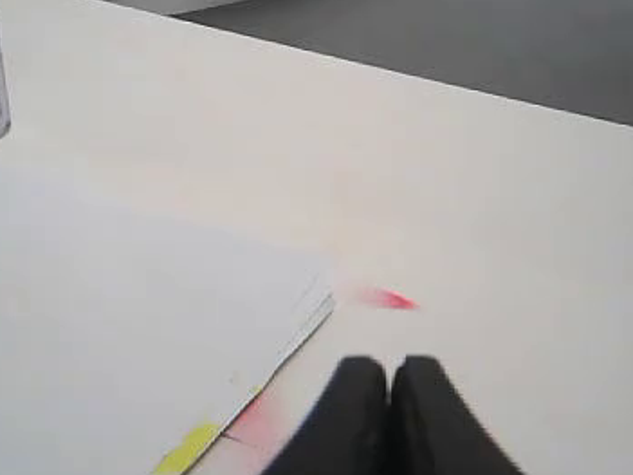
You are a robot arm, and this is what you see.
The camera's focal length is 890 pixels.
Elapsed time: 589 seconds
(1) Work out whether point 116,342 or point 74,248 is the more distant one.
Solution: point 74,248
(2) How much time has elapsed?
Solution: 589 seconds
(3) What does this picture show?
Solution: A dark gripper is over a pale surface with red smudges, beside white sheets that have a yellow-green patch near one edge.
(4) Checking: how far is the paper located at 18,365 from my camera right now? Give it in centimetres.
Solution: 41
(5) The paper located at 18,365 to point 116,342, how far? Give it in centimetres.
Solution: 4
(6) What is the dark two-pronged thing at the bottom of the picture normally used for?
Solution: It is a gripper, used for grasping and holding objects.
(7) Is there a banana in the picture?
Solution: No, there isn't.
